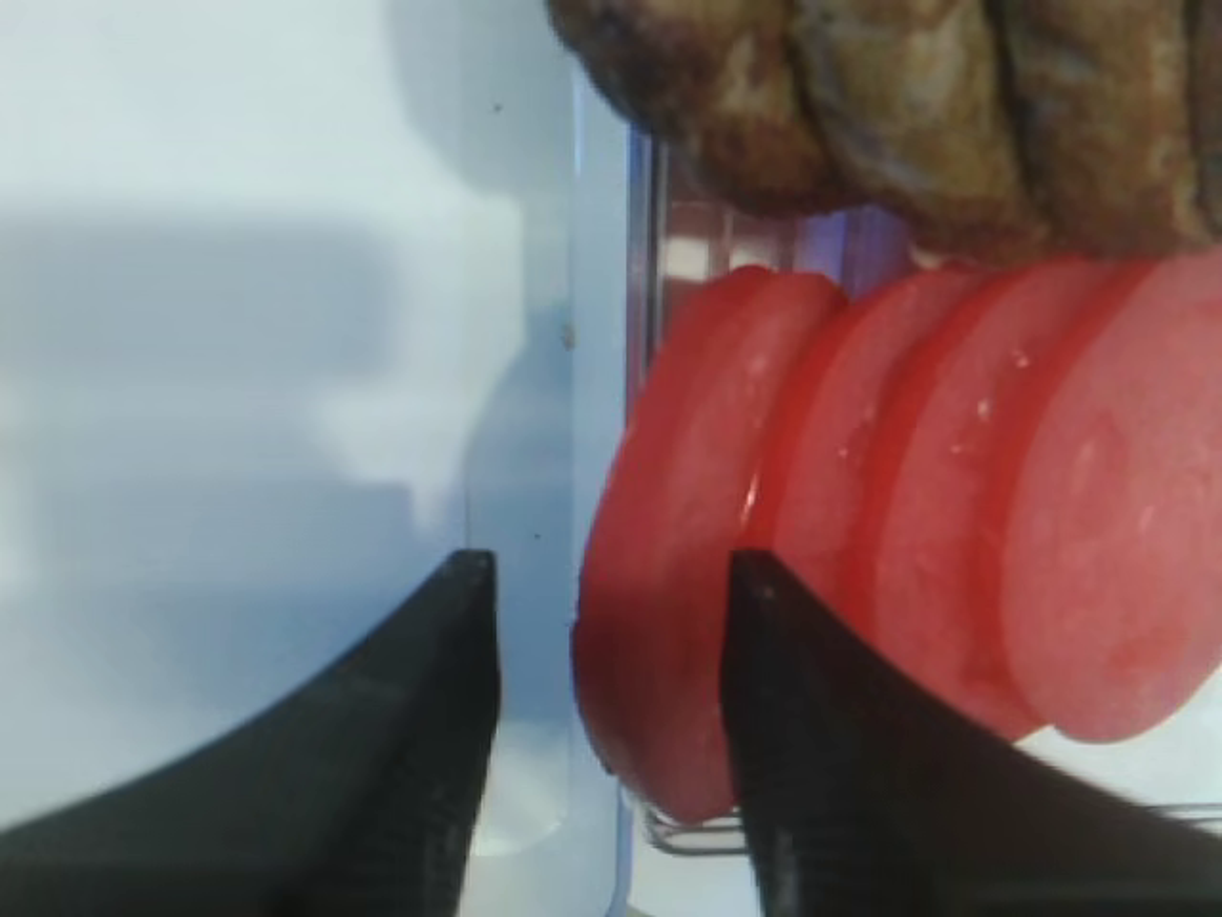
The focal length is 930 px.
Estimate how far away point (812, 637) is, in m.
0.093
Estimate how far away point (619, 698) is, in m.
0.113
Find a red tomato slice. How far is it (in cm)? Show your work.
Position in the image: (655, 574)
Edge pixels: (635, 789), (747, 273)
Span in the image = √((747 - 635)² + (789 - 273)²) = 528 px
True span ≈ 6.8 cm
Distance from the camera = focal length × true span / span in the image = 930 × 6.8 / 528 = 12.0 cm
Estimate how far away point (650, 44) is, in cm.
8.5
